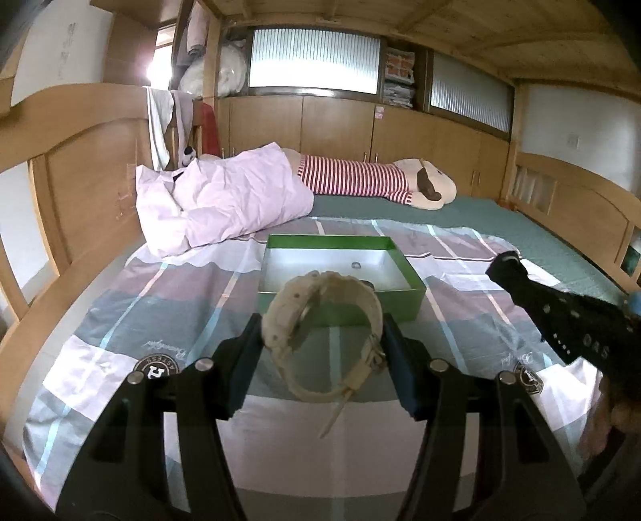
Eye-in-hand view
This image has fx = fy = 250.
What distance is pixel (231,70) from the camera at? About 36.6 inches
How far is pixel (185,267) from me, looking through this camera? About 19.8 inches
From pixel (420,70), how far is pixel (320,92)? About 26.9 inches
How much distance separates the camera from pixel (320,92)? About 44.5 inches
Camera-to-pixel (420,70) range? About 44.3 inches
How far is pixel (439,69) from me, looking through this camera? About 40.5 inches
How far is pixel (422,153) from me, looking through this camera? About 49.3 inches
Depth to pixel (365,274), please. About 21.2 inches
